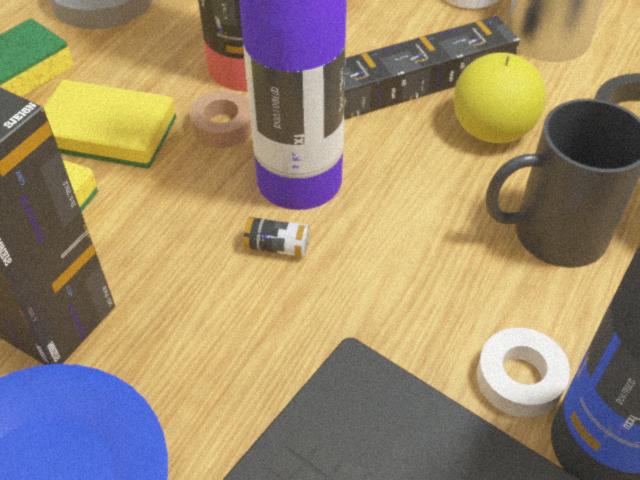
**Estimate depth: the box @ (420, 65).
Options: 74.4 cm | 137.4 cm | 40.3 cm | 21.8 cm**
74.4 cm

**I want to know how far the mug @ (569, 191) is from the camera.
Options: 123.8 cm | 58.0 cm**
58.0 cm

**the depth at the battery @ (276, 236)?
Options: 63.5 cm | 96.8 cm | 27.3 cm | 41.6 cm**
63.5 cm

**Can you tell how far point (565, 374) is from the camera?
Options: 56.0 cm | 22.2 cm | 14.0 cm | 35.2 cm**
56.0 cm

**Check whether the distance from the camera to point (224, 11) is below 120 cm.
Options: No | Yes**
Yes

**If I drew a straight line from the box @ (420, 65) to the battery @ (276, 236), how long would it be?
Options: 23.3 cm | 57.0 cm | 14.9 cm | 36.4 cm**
23.3 cm

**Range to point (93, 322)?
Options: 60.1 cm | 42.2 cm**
60.1 cm

